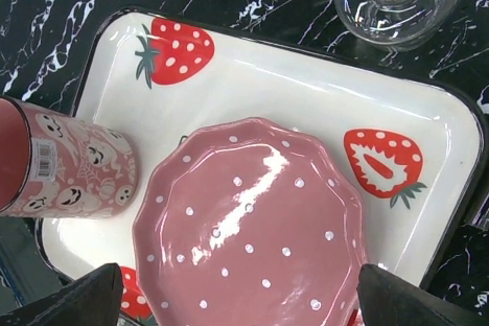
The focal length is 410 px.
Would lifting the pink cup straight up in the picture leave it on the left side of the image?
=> yes
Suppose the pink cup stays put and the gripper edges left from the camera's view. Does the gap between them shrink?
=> yes
